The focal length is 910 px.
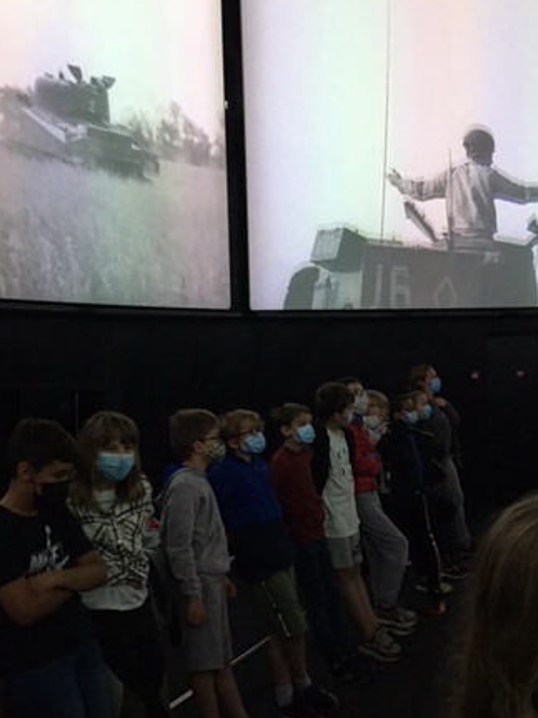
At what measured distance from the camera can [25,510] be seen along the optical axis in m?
2.94

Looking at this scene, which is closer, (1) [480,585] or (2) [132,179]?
(1) [480,585]

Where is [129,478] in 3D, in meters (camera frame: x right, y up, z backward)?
(-0.52, -0.45, -3.40)

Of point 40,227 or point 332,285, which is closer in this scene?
point 40,227

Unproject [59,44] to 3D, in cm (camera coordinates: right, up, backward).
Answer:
(-159, 239, -690)

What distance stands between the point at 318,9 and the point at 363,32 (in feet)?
1.83

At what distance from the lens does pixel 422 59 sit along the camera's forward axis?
32.4 ft

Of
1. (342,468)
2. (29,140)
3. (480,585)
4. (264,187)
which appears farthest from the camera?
(264,187)

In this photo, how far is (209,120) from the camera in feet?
27.9

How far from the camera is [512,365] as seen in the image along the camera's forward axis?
10.6 m

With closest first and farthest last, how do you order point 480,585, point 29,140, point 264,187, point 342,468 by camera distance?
point 480,585 < point 342,468 < point 29,140 < point 264,187

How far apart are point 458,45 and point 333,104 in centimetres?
176

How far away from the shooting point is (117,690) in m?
3.47

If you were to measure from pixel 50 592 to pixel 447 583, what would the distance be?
504cm

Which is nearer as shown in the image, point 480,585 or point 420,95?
point 480,585

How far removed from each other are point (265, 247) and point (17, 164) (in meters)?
3.04

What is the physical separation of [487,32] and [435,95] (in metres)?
1.02

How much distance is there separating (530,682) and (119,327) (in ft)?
21.2

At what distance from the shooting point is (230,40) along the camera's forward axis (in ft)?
28.6

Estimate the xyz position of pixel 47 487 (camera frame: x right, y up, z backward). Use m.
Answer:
(-0.72, -0.42, -2.97)

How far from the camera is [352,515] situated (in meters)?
5.58

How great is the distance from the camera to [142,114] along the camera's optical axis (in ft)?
25.2

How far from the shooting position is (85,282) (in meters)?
7.22
